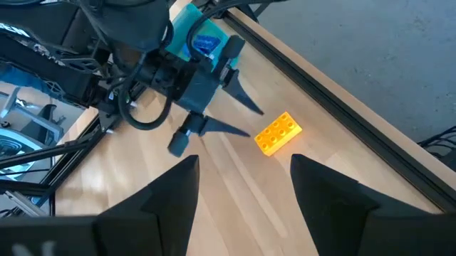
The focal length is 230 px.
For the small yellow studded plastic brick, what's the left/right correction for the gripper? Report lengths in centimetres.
7 centimeters to the right, more or less.
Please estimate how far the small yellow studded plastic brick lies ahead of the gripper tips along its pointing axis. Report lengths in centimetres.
22 centimeters ahead.
